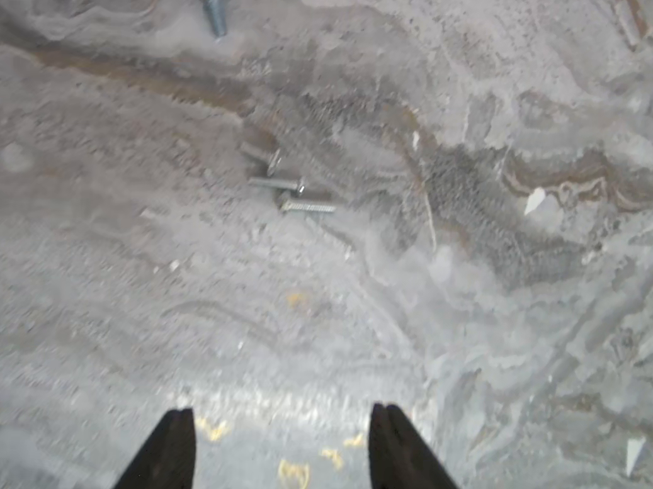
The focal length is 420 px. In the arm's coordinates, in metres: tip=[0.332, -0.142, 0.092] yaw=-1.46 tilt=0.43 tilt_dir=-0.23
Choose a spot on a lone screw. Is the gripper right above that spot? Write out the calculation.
Lone screw: at (214, 14)
Going straight down, the gripper lands at: (252, 300)
Gap right in the picture ~ -0.014 m
Gap up in the picture ~ 0.105 m
Picture right, in the arm's axes = (cos(yaw), sin(yaw)) = (cos(-1.46), sin(-1.46)) = (0.111, -0.994)
Picture up, in the arm's axes = (-sin(yaw), cos(yaw)) = (0.994, 0.111)
Move = gap right * picture right + gap up * picture up = -0.014 * (0.111, -0.994) + 0.105 * (0.994, 0.111) = (0.103, 0.026) m
Target = tip + move = (0.332, -0.142) + (0.103, 0.026) = (0.435, -0.116) m
Length of the move = sqrt(0.103**2 + 0.026**2) = 0.106 m
Lined up (within 0.02 m)? 0.106 >= 0.02, so no
